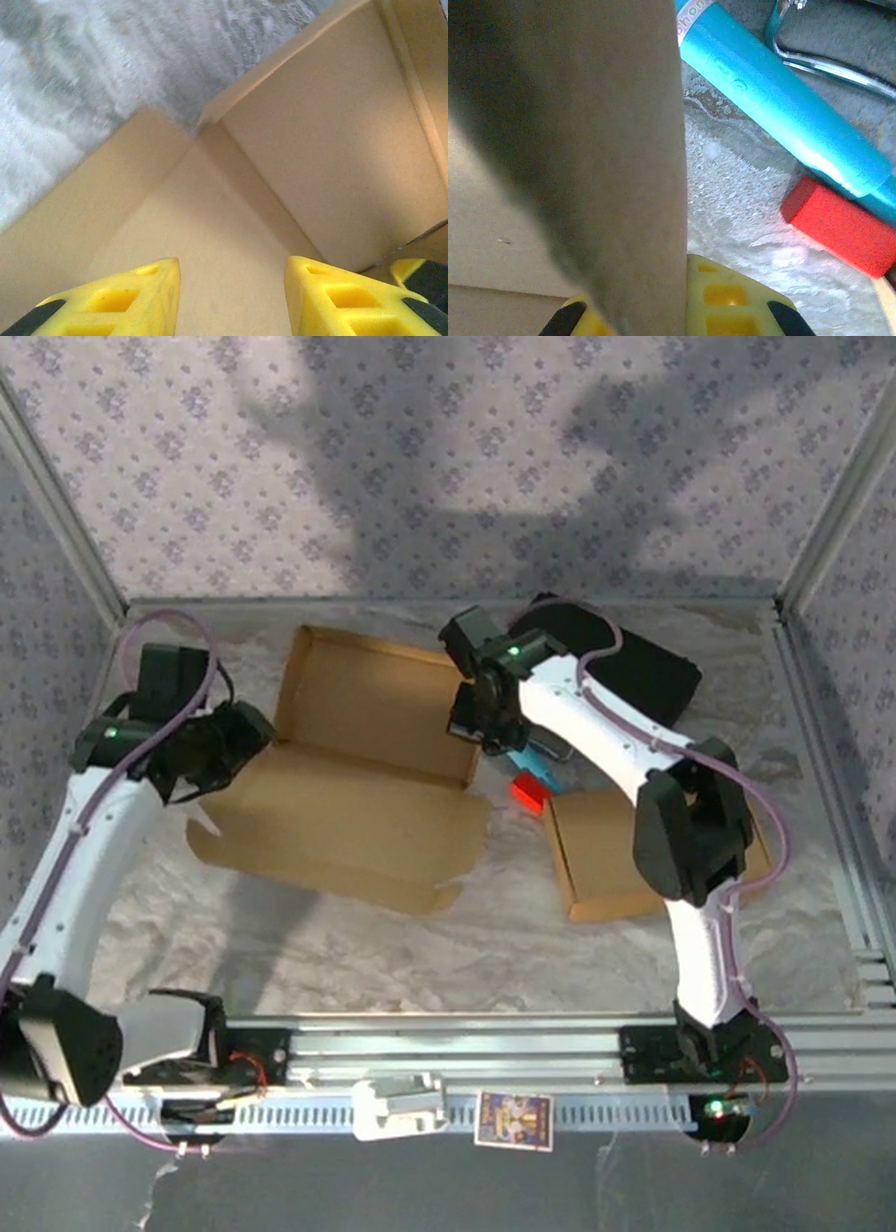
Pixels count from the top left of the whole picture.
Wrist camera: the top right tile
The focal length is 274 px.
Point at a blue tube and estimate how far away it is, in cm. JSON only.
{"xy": [777, 98], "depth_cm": 14.5}
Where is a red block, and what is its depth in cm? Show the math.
Location: (840, 228)
Opposite edges: (827, 250), (856, 205)
Span in the image = √((856 - 827)² + (250 - 205)²) = 54 px
True span ≈ 3.0 cm
Depth = focal length · true span / span in the image = 274 · 3.0 / 54 = 15.2 cm
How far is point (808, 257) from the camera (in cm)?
18.9
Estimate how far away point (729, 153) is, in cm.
18.8
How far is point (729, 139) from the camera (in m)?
0.19
